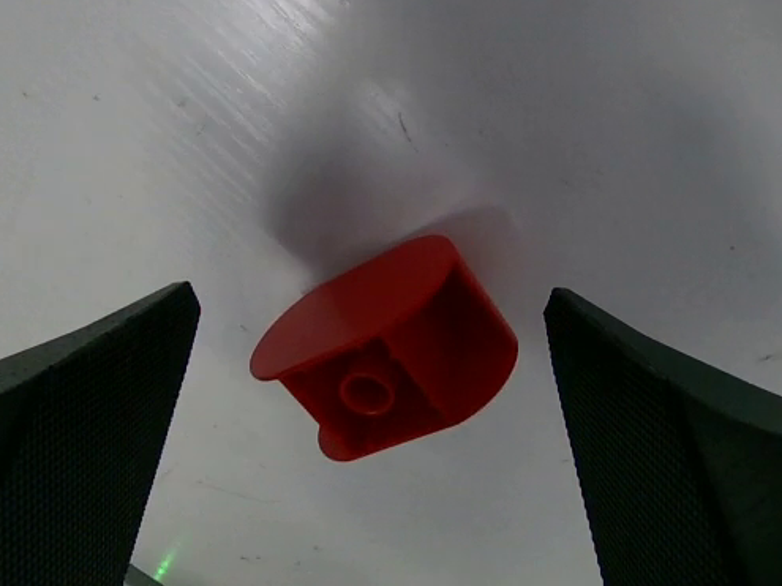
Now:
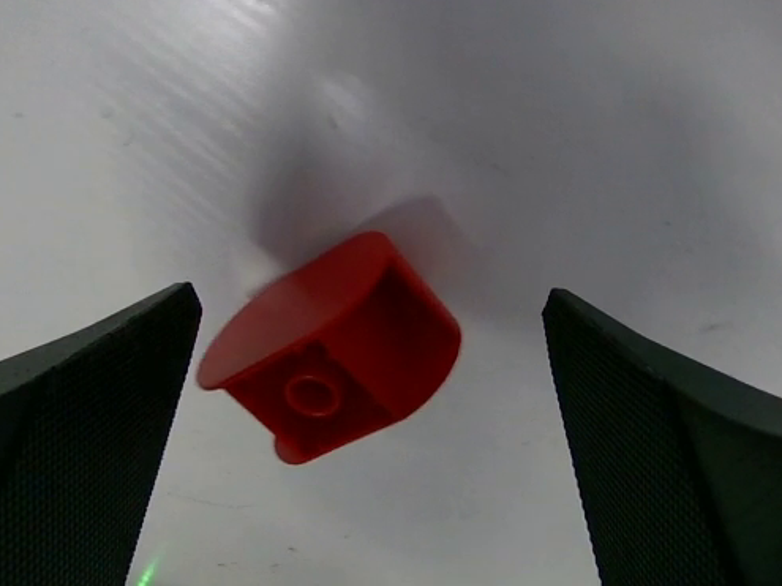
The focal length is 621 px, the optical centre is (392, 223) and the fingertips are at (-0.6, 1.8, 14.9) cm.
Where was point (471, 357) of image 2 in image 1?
[521, 367]
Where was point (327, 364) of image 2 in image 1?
[387, 362]
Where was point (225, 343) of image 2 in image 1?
[280, 335]
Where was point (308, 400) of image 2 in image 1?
[362, 398]
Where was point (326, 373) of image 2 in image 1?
[382, 372]
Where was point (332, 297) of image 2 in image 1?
[395, 296]
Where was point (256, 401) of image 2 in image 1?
[310, 396]
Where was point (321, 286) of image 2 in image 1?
[384, 286]
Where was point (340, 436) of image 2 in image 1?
[391, 436]
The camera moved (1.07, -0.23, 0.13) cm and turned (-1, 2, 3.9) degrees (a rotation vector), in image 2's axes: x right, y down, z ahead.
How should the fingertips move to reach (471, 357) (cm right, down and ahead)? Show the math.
In image 1: (521, 367)
Lens distortion: small
With the camera's turn undone = (521, 367) rotated by (1, -2, -3.9) degrees = (507, 346)
Parallax in x = 507 − 471 = 36 px
Pixels from centre = 507 − 392 = 115 px
Depth = (focal length × move right − pixels from centre × move ahead) / parallax = (621 × 1.07 − 115 × 0.13) / 36 = (664.47 − 14.95) / 36 = 649.52 / 36 = 18.0 cm
Right of the camera = (x − centre x) × depth / focal length = (471 − 392) × 18.0 / 621 = 2.3 cm
Down from the camera = (y − centre y) × depth / focal length = (357 − 223) × 18.0 / 621 = 3.9 cm
Offset = (right, down, depth) − fingertips = (2.3, 3.9, 18.0) − (-0.6, 1.8, 14.9) = (2.9, 2.1, 3.1) cm
Between the fingers? no
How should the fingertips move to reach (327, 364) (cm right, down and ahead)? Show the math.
In image 1: (387, 362)
Lens distortion: small
With the camera's turn undone = (387, 362) rotated by (1, -2, -3.9) degrees = (374, 352)
Parallax in x = 374 − 327 = 47 px
Pixels from centre = 374 − 392 = -18 px
Depth = (focal length × move right − pixels from centre × move ahead) / parallax = (621 × 1.07 − (-18) × 0.13) / 47 = (664.47 − (-2.34)) / 47 = 666.81 / 47 = 14.2 cm
Right of the camera = (x − centre x) × depth / focal length = (327 − 392) × 14.2 / 621 = -1.5 cm
Down from the camera = (y − centre y) × depth / focal length = (364 − 223) × 14.2 / 621 = 3.2 cm
Offset = (right, down, depth) − fingertips = (-1.5, 3.2, 14.2) − (-0.6, 1.8, 14.9) = (-0.9, 1.4, -0.7) cm
Between the fingers? yes
